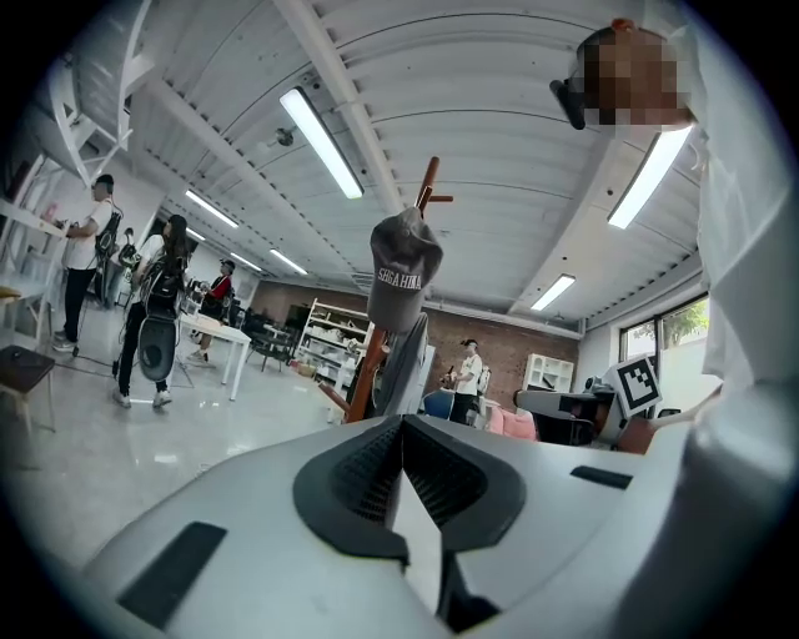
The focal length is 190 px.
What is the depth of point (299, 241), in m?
3.812
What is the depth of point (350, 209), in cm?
255.7
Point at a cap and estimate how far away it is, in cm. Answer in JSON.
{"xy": [406, 251], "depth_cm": 35.4}
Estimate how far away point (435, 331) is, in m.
4.642
